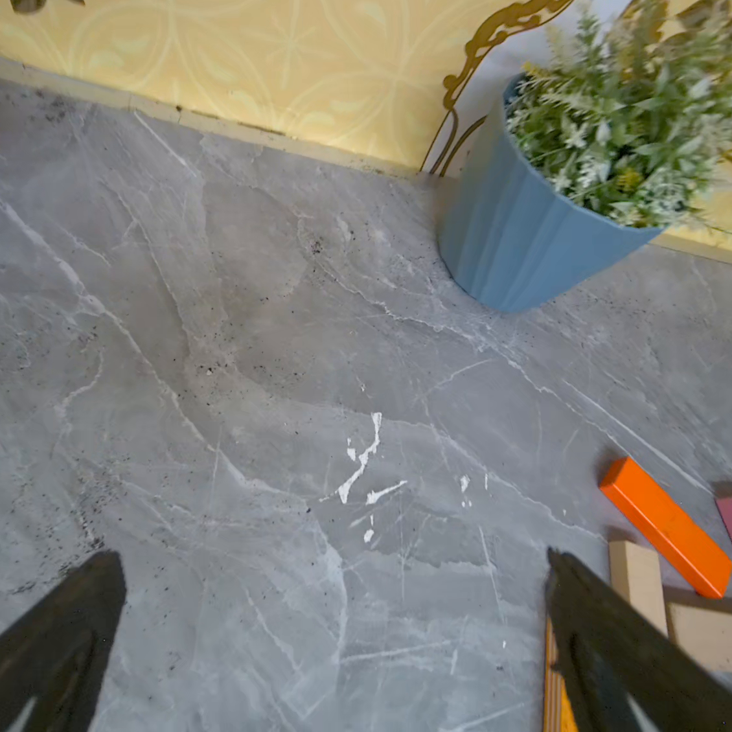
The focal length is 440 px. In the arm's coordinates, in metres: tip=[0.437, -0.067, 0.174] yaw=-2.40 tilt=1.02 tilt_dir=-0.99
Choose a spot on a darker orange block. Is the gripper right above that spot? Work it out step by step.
Darker orange block: pixel (687, 547)
Where the gripper would land: (252, 591)
Error right in the image ≈ 0.289 m
Error up in the image ≈ 0.023 m
Image right, in the arm's axes = (cos(yaw), sin(yaw)) = (cos(-2.40), sin(-2.40)) = (-0.737, -0.675)
Image up, in the arm's axes = (-sin(yaw), cos(yaw)) = (0.675, -0.737)
Move = error right × image right + error up × image up = 0.289 × (-0.737, -0.675) + 0.023 × (0.675, -0.737) = (-0.197, -0.212) m
Goal = tip + move = (0.437, -0.067) + (-0.197, -0.212) = (0.240, -0.279) m
Distance to move = √((-0.197)² + (-0.212)²) = 0.289 m
Lined up (within 0.02 m)? 0.289 ≥ 0.02, so no
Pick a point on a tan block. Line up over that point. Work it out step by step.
Tan block: pixel (731, 644)
Where the gripper would land: (252, 591)
Error right in the image ≈ 0.314 m
Error up in the image ≈ -0.030 m
Image right, in the arm's axes = (cos(yaw), sin(yaw)) = (cos(-2.40), sin(-2.40)) = (-0.737, -0.675)
Image up, in the arm's axes = (-sin(yaw), cos(yaw)) = (0.675, -0.737)
Move = error right × image right + error up × image up = 0.314 × (-0.737, -0.675) + (-0.030) × (0.675, -0.737) = (-0.252, -0.190) m
Goal = tip + move = (0.437, -0.067) + (-0.252, -0.190) = (0.185, -0.257) m
Distance to move = √((-0.252)² + (-0.190)²) = 0.316 m
Lined up to begin with (within 0.02 m)? 0.316 ≥ 0.02, so no
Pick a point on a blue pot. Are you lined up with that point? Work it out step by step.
Blue pot: pixel (523, 244)
Where the gripper would land: (252, 591)
Error right in the image ≈ 0.152 m
Error up in the image ≈ 0.182 m
Image right, in the arm's axes = (cos(yaw), sin(yaw)) = (cos(-2.40), sin(-2.40)) = (-0.737, -0.675)
Image up, in the arm's axes = (-sin(yaw), cos(yaw)) = (0.675, -0.737)
Move = error right × image right + error up × image up = 0.152 × (-0.737, -0.675) + 0.182 × (0.675, -0.737) = (0.011, -0.237) m
Goal = tip + move = (0.437, -0.067) + (0.011, -0.237) = (0.448, -0.304) m
Distance to move = √(0.011² + (-0.237)²) = 0.237 m
Lined up (within 0.02 m)? 0.237 ≥ 0.02, so no
